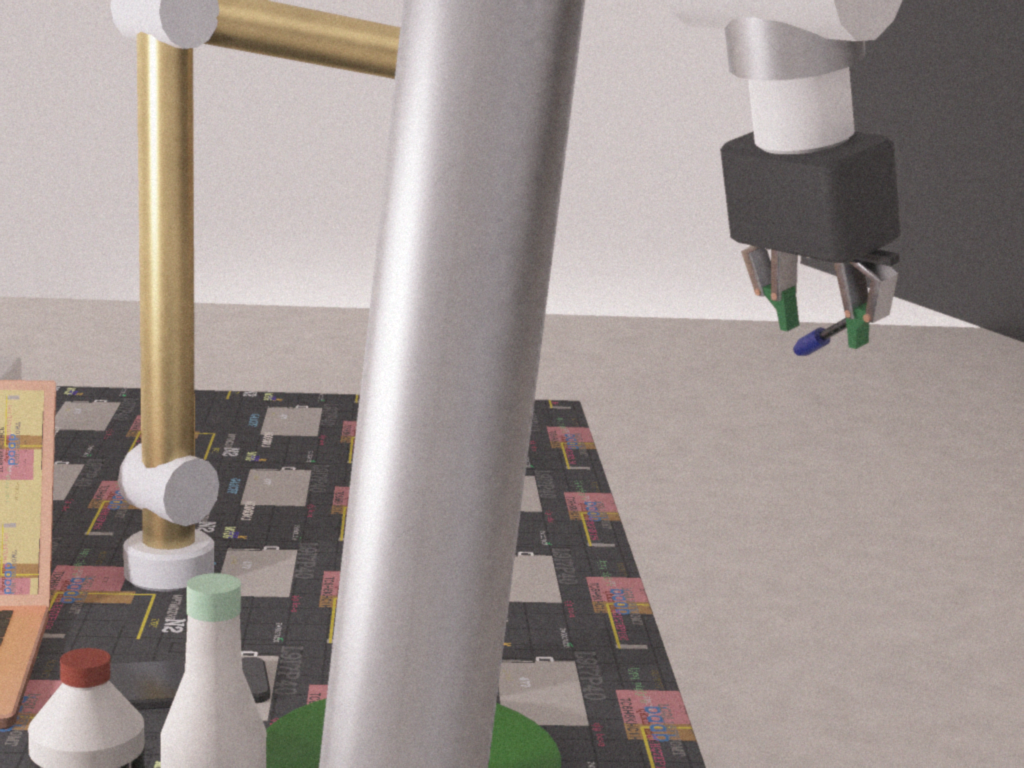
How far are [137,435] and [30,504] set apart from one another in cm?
51.2

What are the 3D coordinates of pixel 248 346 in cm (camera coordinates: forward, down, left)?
(494.9, -10.7, 75.0)

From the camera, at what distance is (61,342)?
4.896 meters

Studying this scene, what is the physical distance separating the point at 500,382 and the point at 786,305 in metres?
0.384

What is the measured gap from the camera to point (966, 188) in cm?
563.6

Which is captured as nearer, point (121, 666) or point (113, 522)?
point (121, 666)

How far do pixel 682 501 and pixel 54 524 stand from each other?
225.0 centimetres

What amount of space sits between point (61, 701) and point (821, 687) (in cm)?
203.4

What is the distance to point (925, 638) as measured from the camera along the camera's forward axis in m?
3.129

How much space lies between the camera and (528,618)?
154.0cm

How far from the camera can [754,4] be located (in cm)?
97.7

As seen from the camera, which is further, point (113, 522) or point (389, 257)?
point (113, 522)

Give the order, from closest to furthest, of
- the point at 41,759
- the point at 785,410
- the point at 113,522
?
the point at 41,759, the point at 113,522, the point at 785,410

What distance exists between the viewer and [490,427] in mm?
769

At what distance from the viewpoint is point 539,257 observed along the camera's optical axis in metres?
0.769

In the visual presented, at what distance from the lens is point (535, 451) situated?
2018 millimetres

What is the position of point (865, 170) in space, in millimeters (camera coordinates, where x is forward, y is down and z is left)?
(1008, -124, -205)
